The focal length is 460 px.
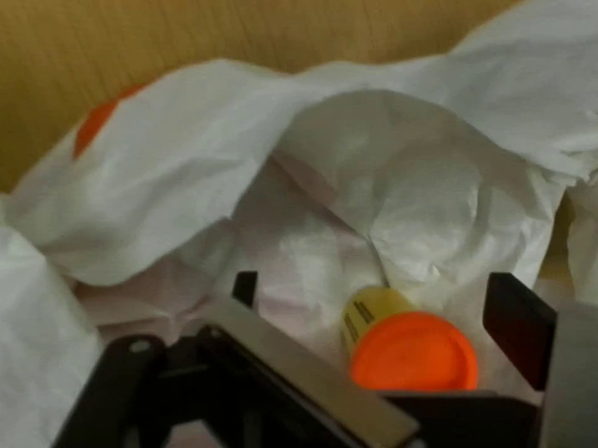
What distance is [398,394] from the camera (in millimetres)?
93

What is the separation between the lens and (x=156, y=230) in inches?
6.19

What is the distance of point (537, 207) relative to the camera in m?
0.197

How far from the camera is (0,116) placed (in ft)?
0.609

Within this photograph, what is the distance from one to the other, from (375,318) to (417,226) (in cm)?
5.2

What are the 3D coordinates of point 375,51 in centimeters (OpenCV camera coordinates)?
(3.6, -8.1, 21.5)

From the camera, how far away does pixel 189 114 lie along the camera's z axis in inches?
6.28

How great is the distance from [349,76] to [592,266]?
0.140 metres

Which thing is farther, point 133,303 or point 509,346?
point 133,303

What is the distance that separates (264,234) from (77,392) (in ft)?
0.325

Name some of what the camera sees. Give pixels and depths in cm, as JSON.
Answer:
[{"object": "orange bottle", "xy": [413, 354], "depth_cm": 18.3}]

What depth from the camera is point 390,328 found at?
0.179 metres

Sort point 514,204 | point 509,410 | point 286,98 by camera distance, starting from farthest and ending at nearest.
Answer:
1. point 514,204
2. point 286,98
3. point 509,410

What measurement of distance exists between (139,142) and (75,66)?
0.058 m

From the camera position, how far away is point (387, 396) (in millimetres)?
93

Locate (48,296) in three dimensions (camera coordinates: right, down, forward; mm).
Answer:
(-78, 23, 140)

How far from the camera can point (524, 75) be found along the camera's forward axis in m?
0.150

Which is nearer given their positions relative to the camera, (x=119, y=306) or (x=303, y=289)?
(x=119, y=306)
